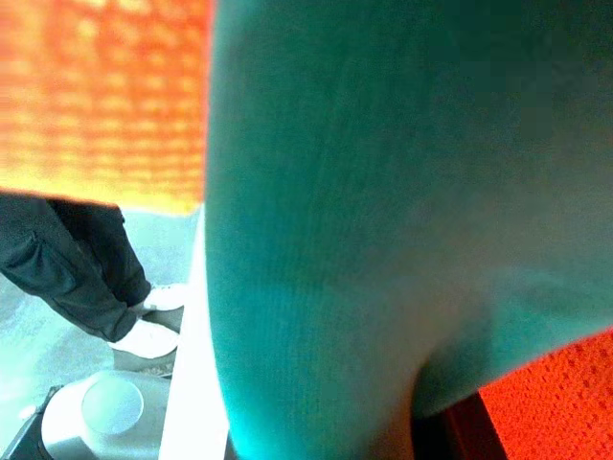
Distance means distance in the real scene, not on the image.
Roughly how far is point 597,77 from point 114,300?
92.2 centimetres

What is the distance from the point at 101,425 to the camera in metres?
0.308

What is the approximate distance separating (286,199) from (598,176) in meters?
0.048

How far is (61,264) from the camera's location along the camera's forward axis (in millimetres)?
701

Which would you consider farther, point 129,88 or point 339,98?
point 129,88

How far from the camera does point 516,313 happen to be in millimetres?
65

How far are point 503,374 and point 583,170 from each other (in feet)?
0.122

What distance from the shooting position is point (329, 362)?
5.5 cm

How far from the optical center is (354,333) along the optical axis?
0.180ft

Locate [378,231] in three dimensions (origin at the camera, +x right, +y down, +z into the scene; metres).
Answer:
(0.011, 0.000, 0.054)

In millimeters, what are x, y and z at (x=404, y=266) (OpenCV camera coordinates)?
(15, 6, 56)

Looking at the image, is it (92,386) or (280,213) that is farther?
(92,386)

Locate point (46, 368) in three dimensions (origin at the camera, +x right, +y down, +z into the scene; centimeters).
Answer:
(-66.9, 36.4, 98.3)

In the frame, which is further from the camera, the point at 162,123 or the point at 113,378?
the point at 113,378

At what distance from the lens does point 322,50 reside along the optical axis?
5.1cm

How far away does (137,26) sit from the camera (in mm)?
61

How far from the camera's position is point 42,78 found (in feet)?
0.228

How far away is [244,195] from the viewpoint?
5.4 cm

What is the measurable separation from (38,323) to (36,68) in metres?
1.246

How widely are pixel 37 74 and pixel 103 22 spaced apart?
0.019 metres

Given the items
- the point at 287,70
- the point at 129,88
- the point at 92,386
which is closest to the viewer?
the point at 287,70

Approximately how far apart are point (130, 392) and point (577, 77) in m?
0.389

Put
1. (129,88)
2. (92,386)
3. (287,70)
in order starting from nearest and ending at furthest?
(287,70) → (129,88) → (92,386)
